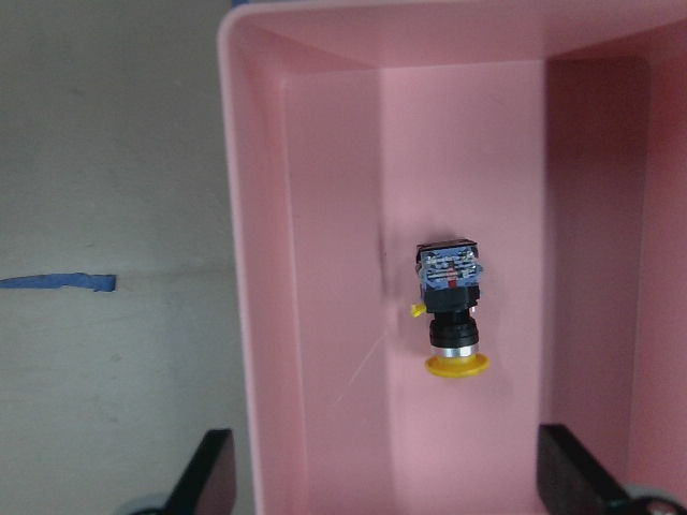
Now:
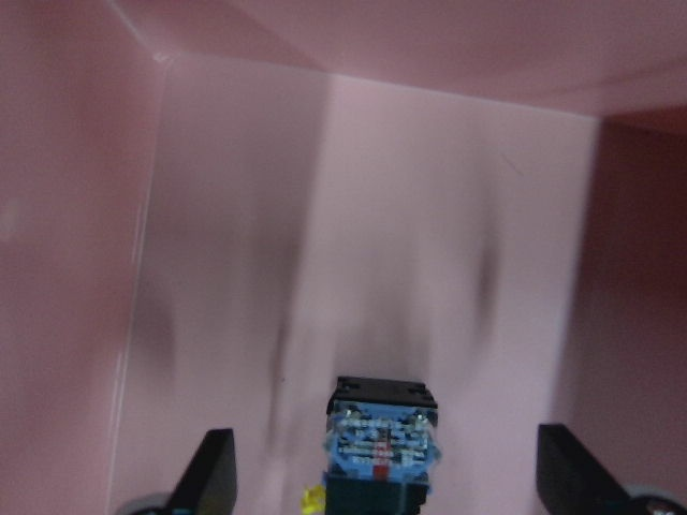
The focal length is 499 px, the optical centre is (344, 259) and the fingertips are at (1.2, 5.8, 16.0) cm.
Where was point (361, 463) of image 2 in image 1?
[441, 281]
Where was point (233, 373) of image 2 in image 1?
[356, 257]
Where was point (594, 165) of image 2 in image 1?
[546, 89]
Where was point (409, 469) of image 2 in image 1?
[467, 279]
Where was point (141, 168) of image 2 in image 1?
[281, 149]
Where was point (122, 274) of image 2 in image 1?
[283, 215]
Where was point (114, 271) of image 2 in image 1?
[280, 214]
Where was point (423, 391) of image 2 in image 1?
[467, 240]
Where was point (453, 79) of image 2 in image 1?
[453, 57]
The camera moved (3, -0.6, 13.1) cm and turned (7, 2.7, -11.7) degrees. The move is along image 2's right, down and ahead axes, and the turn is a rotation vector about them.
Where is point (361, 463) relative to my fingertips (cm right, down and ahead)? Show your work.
Match in image 1: (441, 281)
Lens distortion: small
With the camera's turn undone = (441, 281) rotated by (-7, -2.7, 11.7) degrees = (405, 359)
Disparity in y = 359 - 463 = -104 px
Pixels from centre = 359 - 259 = 100 px
Depth = (focal length × move down - pixels from centre × move ahead) / disparity = (499 × (-0.6) - 100 × 13.1) / (-104) = (-299.4 - 1310) / (-104) = -1609.4 / (-104) = 15.5 cm
Right of the camera = (x - centre x) × depth / focal length = (361 - 344) × 15.5 / 499 = 0.5 cm
Down from the camera = (y - centre y) × depth / focal length = (463 - 259) × 15.5 / 499 = 6.3 cm
From the fingertips = (right, down, depth) - fingertips = (0.5, 6.3, 15.5) - (1.2, 5.8, 16.0) = (-0.7, 0.5, -0.5) cm
Between the fingers? yes
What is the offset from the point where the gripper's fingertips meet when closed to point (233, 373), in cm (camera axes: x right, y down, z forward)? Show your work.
Match in image 1: (356, 257)
Lens distortion: small
With the camera's turn undone = (356, 257) rotated by (-7, -2.7, 11.7) degrees = (327, 318)
Disparity in x = 327 - 233 = 94 px
Pixels from centre = 327 - 344 = -17 px
Depth = (focal length × move right - pixels from centre × move ahead) / disparity = (499 × 3 - (-17) × 13.1) / 94 = (1497 - (-222.7)) / 94 = 1719.7 / 94 = 18.3 cm
Right of the camera = (x - centre x) × depth / focal length = (233 - 344) × 18.3 / 499 = -4.1 cm
Down from the camera = (y - centre y) × depth / focal length = (373 - 259) × 18.3 / 499 = 4.2 cm
From the fingertips = (right, down, depth) - fingertips = (-4.1, 4.2, 18.3) - (1.2, 5.8, 16.0) = (-5.3, -1.6, 2.3) cm
Between the fingers? no
